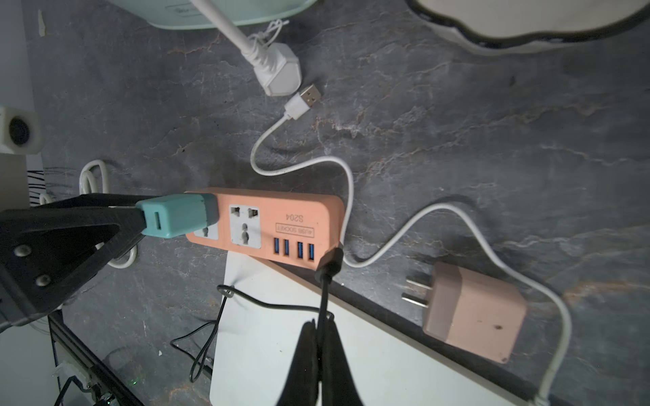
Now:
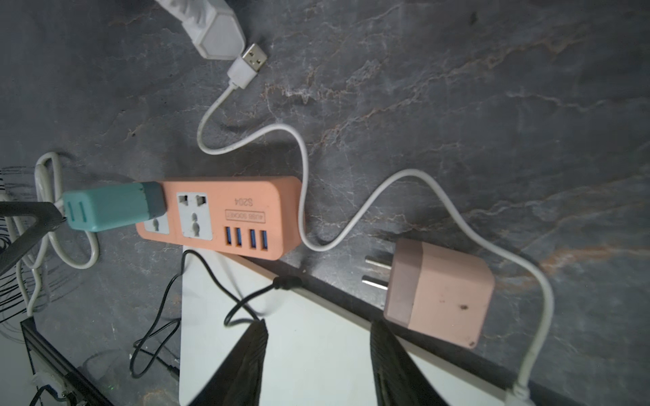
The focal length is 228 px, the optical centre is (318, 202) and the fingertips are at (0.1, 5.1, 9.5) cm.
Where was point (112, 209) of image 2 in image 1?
[181, 219]
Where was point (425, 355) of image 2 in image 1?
[455, 366]
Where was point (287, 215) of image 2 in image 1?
[333, 232]
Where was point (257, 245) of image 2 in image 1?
[304, 256]
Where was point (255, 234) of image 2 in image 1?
[302, 247]
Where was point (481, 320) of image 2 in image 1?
[514, 340]
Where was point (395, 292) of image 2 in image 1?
[435, 310]
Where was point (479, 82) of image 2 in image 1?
[515, 133]
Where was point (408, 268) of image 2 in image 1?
[449, 290]
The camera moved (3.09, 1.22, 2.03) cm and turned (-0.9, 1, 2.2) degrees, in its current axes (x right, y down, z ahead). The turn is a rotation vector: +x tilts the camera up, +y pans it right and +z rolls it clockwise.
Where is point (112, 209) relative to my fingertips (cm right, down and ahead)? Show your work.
Match in image 1: (181, 219)
Lens distortion: small
Without the rotation = (181, 219) rotated by (0.9, -1, -2.2) degrees = (176, 221)
Shift in x = 176 - 112 = 64 px
Pixels from centre = 176 - 318 = -142 px
Depth = (focal length · move right - pixels from centre · move ahead) / shift = (228 · 3.09 - (-142) · 2.03) / 64 = (704.52 - (-288.26)) / 64 = 992.78 / 64 = 15.5 cm
Right of the camera = (x - centre x) · depth / focal length = (112 - 318) · 15.5 / 228 = -14.0 cm
Down from the camera = (y - centre y) · depth / focal length = (209 - 202) · 15.5 / 228 = 0.5 cm
Offset = (right, down, depth) - fingertips = (-14.0, 0.5, 15.5) - (0.1, 5.1, 9.5) = (-14.1, -4.6, 6.0) cm
Between the fingers? no
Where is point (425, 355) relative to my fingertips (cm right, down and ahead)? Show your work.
Match in image 1: (455, 366)
Lens distortion: small
Without the rotation = (455, 366) rotated by (0.9, -1, -2.2) degrees = (454, 354)
Shift in x = 454 - 425 = 29 px
Pixels from centre = 454 - 318 = 136 px
Depth = (focal length · move right - pixels from centre · move ahead) / shift = (228 · 3.09 - 136 · 2.03) / 29 = (704.52 - 276.08) / 29 = 428.44 / 29 = 14.8 cm
Right of the camera ≈ 7.0 cm
Down from the camera ≈ 9.3 cm
Offset = (right, down, depth) - fingertips = (7.0, 9.3, 14.8) - (0.1, 5.1, 9.5) = (6.9, 4.2, 5.3) cm
Between the fingers? no
